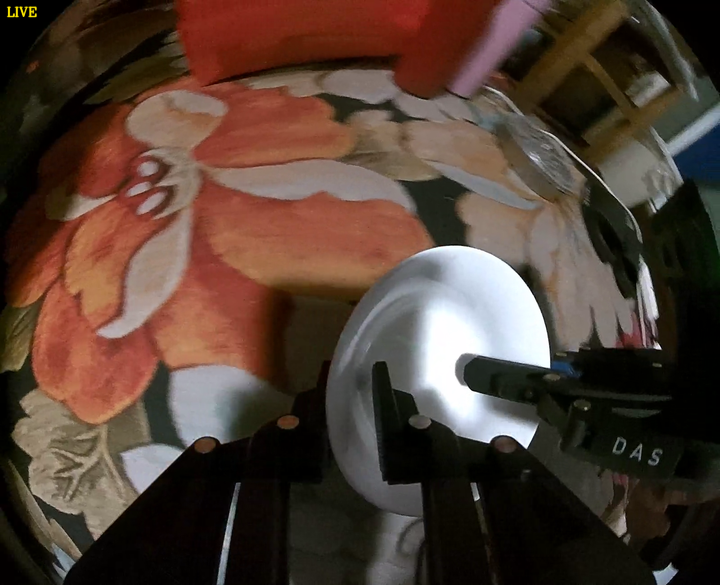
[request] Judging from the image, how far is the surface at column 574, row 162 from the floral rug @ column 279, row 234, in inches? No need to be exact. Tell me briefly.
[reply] Best guess: 24 inches.
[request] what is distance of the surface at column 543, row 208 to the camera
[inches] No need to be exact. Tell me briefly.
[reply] Approximately 11 inches.
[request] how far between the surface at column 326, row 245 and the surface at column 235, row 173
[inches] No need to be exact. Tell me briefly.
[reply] Roughly 3 inches in a straight line.
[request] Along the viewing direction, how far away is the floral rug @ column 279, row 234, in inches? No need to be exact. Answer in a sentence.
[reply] The floral rug @ column 279, row 234 sits about 7 inches away.
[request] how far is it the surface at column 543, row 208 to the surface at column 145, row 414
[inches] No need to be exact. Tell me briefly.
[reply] Straight line: 17 inches.
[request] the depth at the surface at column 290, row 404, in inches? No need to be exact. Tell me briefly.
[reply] Somewhere near 6 inches.
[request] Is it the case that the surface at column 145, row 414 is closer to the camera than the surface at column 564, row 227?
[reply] Yes
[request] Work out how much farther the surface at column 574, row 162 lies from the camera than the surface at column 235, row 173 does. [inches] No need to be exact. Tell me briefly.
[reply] Close to 9 inches.
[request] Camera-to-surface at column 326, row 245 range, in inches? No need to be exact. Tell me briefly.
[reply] 7 inches from the camera.
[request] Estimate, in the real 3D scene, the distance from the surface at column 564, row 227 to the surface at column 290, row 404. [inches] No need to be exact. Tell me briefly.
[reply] Estimated: 15 inches.
